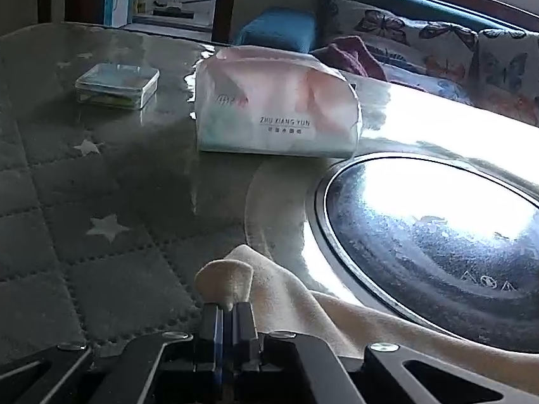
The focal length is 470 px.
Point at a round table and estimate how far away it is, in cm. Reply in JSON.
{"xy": [110, 161], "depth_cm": 32.4}
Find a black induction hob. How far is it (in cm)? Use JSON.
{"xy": [446, 237], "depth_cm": 30.0}
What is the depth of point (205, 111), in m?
0.328
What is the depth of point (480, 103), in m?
1.634
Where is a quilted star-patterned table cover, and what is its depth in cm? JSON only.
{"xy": [72, 262], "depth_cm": 23.2}
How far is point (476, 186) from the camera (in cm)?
37.1
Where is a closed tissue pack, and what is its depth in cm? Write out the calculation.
Position in the image: (278, 104)
Edge pixels: (194, 97), (359, 105)
Apparent span = sqrt((359 - 194)**2 + (105 - 97)**2) = 165 px
Actual span ~ 12.2 cm
Distance = focal length * actual span / apparent span = 470 * 12.2 / 165 = 34.8 cm
